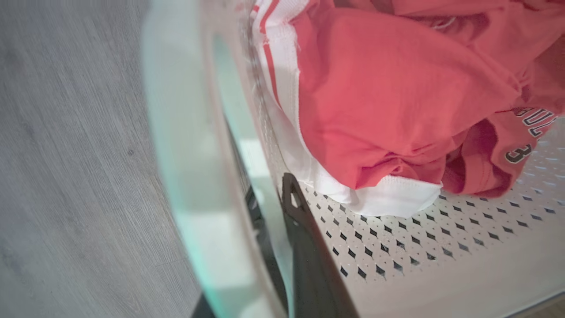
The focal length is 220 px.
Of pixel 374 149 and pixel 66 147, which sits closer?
pixel 374 149

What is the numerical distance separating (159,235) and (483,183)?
491mm

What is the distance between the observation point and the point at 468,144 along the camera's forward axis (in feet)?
0.555

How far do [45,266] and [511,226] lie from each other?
73.3 cm

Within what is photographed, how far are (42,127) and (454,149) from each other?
56.9 centimetres

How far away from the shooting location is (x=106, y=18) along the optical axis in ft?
1.045

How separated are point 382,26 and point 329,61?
34 mm

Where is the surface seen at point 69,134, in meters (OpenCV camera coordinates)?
(-0.361, -0.032, 0.354)

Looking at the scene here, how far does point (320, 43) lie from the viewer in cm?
11.8

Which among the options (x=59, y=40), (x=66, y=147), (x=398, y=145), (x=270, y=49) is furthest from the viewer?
(x=66, y=147)

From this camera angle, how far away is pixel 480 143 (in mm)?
165

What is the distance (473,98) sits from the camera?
0.125m

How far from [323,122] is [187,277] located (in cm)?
48.5

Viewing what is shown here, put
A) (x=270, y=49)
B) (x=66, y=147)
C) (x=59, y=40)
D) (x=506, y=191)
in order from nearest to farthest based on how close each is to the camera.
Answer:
(x=270, y=49) → (x=506, y=191) → (x=59, y=40) → (x=66, y=147)

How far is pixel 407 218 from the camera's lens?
17.5cm

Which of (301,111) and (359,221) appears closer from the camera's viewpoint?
(301,111)

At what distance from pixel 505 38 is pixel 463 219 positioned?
13.3 cm

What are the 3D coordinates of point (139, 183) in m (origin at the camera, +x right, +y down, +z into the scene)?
(-0.255, 0.056, 0.386)

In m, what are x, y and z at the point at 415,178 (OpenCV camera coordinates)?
(0.101, 0.019, 0.161)

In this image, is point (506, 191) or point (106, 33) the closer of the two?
point (506, 191)

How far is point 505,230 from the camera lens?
156 millimetres

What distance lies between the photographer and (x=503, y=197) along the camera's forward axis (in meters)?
0.180

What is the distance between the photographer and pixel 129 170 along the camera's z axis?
1.243 ft
